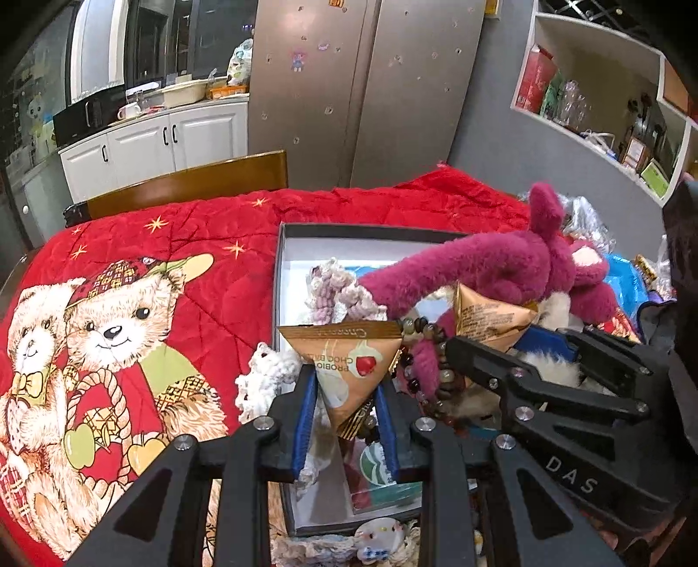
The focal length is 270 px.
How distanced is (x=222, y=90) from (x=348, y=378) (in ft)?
5.44

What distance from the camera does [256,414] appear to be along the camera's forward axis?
97 mm

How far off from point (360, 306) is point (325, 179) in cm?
106.6

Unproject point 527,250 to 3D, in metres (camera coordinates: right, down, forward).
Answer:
(0.133, -0.036, 0.158)

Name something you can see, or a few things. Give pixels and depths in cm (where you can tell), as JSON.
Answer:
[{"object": "open black box", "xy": [345, 230], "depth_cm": 22.5}, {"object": "bead bracelet", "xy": [423, 345]}, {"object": "red bear-print cloth", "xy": [131, 305], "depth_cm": 17.8}, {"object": "gold triangular snack packet", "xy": [345, 371], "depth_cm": 10.4}]

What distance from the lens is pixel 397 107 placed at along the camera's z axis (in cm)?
86.8

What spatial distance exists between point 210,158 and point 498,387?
1.60m

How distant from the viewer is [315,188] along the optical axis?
1.10m

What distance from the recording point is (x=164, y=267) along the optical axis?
0.700 ft

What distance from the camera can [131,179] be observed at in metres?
1.09

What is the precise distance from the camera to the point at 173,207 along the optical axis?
0.920ft

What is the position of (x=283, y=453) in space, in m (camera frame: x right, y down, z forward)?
(-0.018, 0.045, 0.068)

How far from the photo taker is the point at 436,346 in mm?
149

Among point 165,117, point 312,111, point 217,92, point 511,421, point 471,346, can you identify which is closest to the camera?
point 511,421

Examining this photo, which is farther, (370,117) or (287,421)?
(370,117)

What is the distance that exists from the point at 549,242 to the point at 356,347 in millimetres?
178

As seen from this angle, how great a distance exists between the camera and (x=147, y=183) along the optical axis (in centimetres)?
34.8

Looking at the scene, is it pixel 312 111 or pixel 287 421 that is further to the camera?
pixel 312 111
